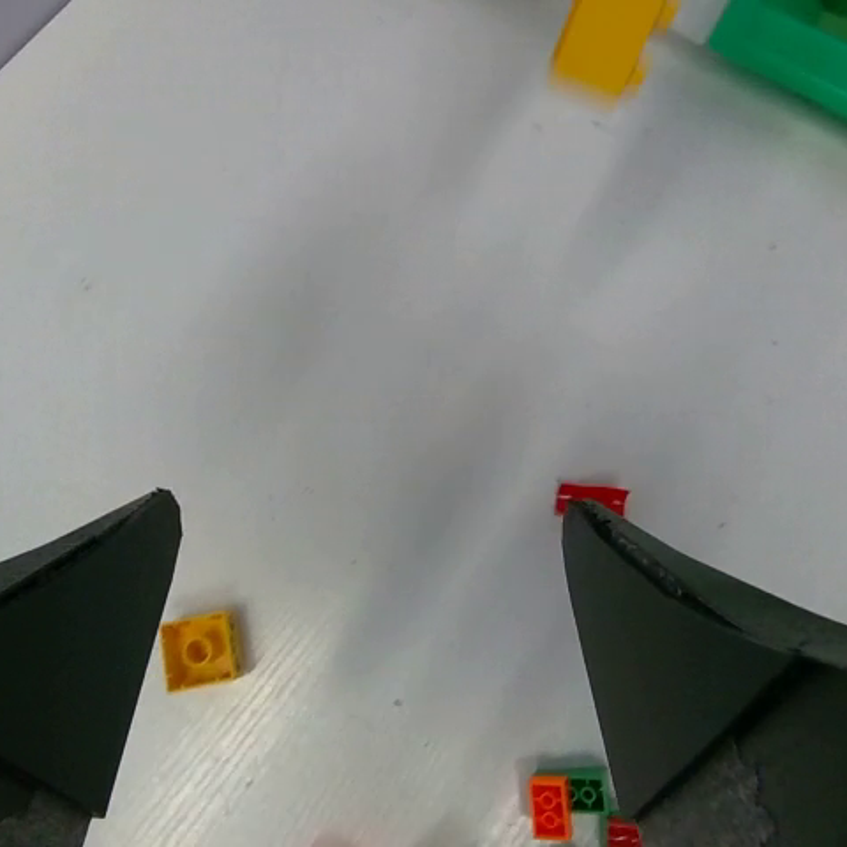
Prompt: If the red lego brick at (549, 798) and the yellow lego brick at (200, 644) traded places, would the yellow lego brick at (200, 644) then be on the right or left of the red lego brick at (549, 798) in the photo?
Response: right

Prompt: Of the red lego brick at (549, 798) and the yellow lego brick at (200, 644), how many sit further right in the photo than the yellow lego brick at (200, 644): one or none?
Response: one

